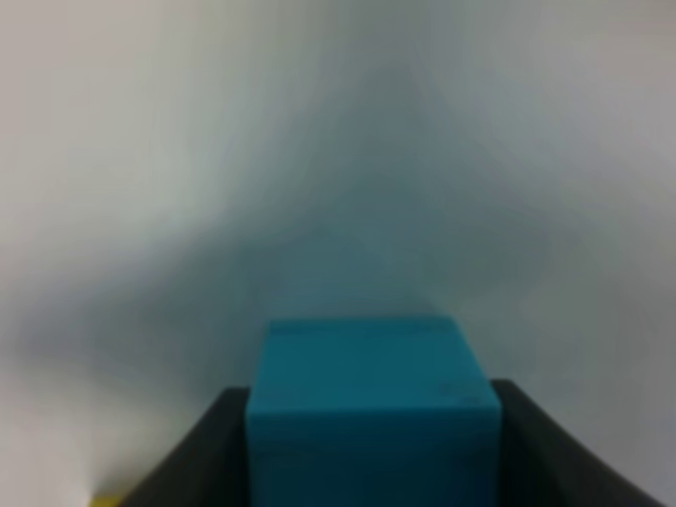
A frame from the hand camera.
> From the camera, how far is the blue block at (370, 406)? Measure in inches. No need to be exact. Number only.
4
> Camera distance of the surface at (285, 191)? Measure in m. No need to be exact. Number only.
0.12
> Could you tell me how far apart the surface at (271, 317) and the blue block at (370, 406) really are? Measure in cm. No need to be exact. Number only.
4
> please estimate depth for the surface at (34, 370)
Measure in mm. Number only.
130
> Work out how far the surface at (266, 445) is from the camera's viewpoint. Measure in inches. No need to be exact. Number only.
4
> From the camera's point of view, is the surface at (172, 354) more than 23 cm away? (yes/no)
No.
